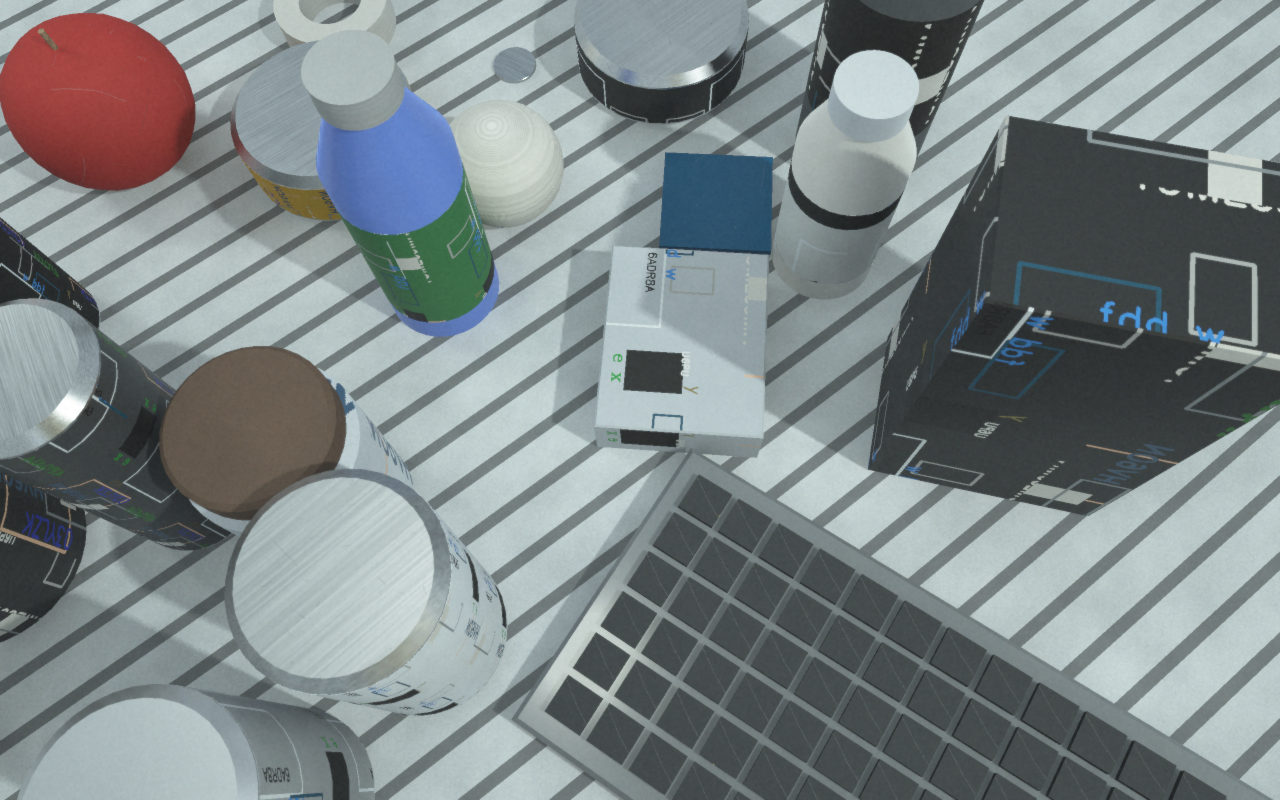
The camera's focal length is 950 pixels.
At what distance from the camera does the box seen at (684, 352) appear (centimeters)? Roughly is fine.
Approx. 40 cm
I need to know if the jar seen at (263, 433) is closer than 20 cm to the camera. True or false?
False
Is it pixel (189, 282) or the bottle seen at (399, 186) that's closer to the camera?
The bottle seen at (399, 186)
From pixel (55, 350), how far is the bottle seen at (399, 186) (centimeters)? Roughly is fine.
Approx. 12 cm
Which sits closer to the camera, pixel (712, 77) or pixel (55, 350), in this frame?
Pixel (55, 350)
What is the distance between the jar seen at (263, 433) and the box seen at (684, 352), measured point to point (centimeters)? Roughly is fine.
Approx. 17 cm
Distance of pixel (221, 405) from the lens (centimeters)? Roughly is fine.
Approx. 31 cm
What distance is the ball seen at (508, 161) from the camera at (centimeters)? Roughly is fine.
Approx. 41 cm
